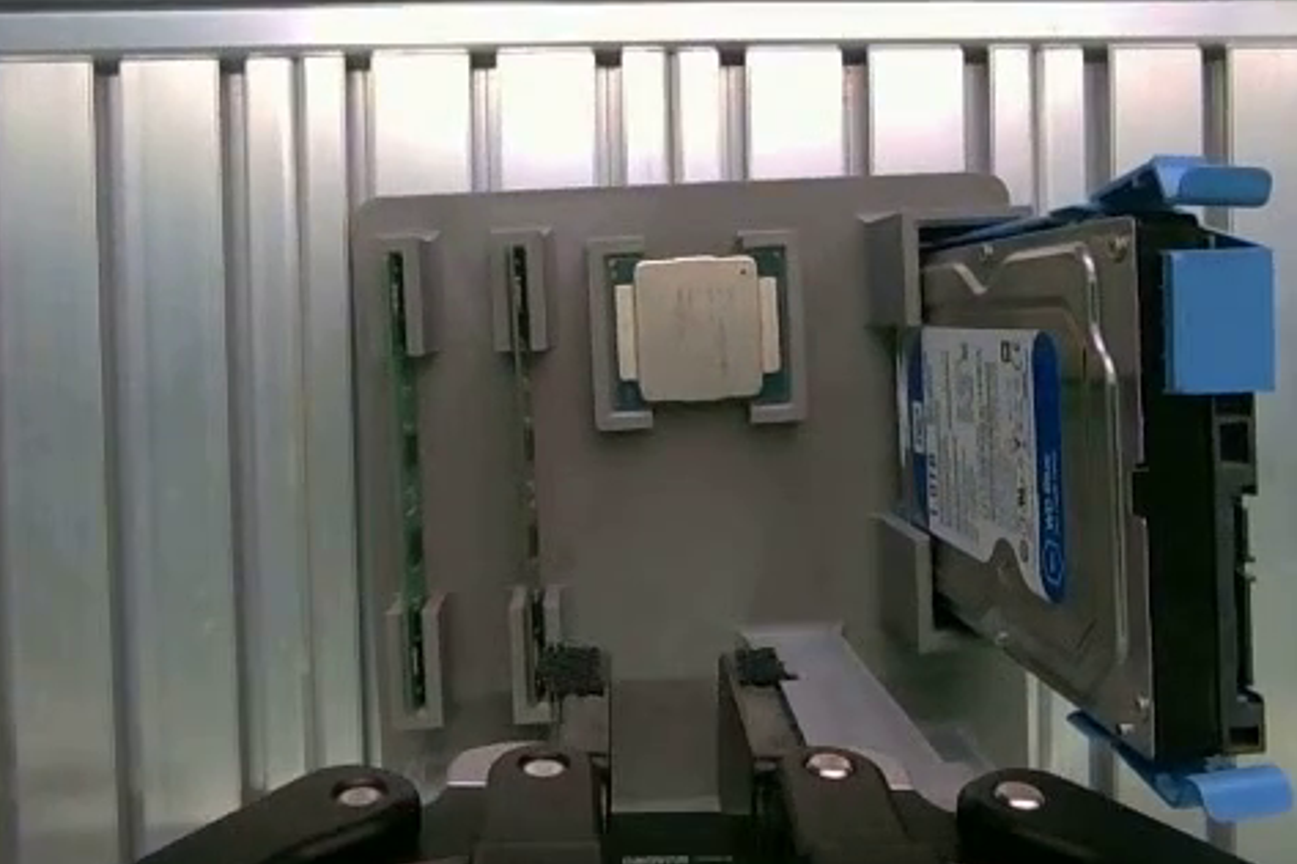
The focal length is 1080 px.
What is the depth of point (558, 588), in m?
0.334
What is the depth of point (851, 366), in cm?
34.3
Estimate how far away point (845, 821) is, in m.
0.096
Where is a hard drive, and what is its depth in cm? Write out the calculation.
Pixel: (1081, 368)
Edges: (1087, 218), (1087, 714)
Size in the image = 714 − 218 = 496 px
Physical size ≈ 10.1 cm
Distance = focal length × physical size ÷ size in the image = 1080 × 10.1 ÷ 496 = 22.0 cm
